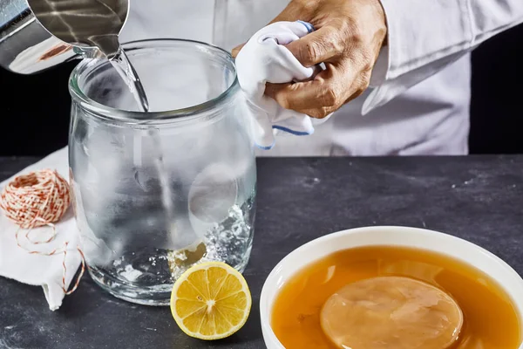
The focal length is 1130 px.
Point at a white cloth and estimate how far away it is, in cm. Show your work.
Position in the image: (274, 71)
Endpoints: (272, 147), (274, 23)
Apparent span = √((274 − 272)² + (147 − 23)²) = 124 px
Real span ≈ 9.7 cm
Depth = focal length × real span / apparent span = 1130 × 9.7 / 124 = 88.4 cm
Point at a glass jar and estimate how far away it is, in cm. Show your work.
Position in the image: (160, 167)
Endpoints: (155, 304), (166, 39)
Apparent span = √((166 − 155)² + (304 − 39)²) = 265 px
Real span ≈ 21.8 cm
Depth = focal length × real span / apparent span = 1130 × 21.8 / 265 = 93.0 cm
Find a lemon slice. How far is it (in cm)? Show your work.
Position in the image: (210, 301)
Endpoints: (173, 313), (247, 289)
Apparent span = √((247 − 173)² + (313 − 289)²) = 78 px
Real span ≈ 6.2 cm
Depth = focal length × real span / apparent span = 1130 × 6.2 / 78 = 89.8 cm
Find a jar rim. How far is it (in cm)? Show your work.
Position in the image: (149, 115)
Endpoints: (71, 94), (238, 84)
Apparent span = √((238 − 71)² + (94 − 84)²) = 167 px
Real span ≈ 12.9 cm
Depth = focal length × real span / apparent span = 1130 × 12.9 / 167 = 87.3 cm
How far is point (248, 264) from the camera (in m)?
0.971
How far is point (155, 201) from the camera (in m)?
0.912
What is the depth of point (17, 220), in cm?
103.1
